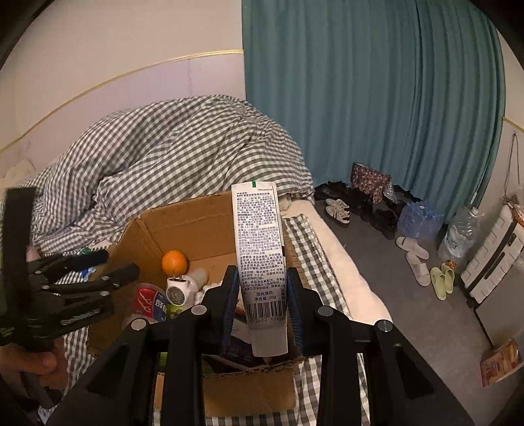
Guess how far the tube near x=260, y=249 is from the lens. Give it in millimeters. 119
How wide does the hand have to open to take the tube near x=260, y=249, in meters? 0.028
